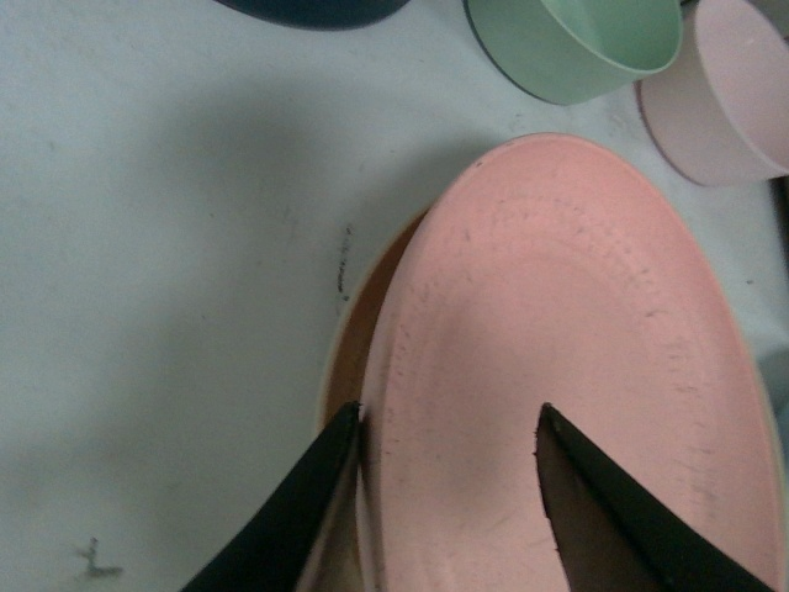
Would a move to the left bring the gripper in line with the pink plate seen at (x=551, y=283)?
No.
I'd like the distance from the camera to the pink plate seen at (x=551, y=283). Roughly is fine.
191 mm.
